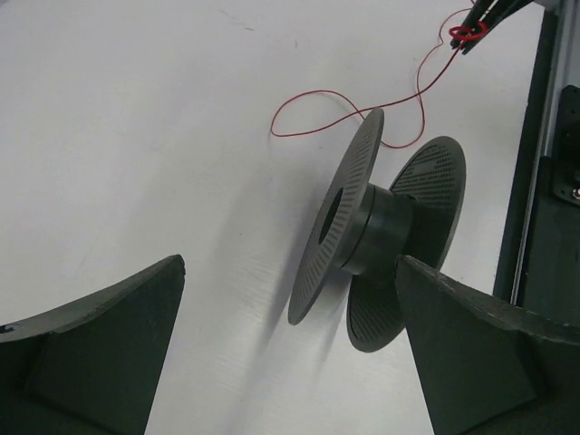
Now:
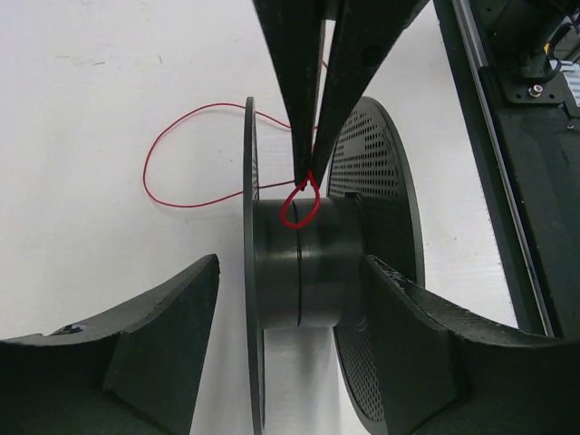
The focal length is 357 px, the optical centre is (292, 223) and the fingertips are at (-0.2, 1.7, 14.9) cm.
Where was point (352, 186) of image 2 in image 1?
[411, 193]
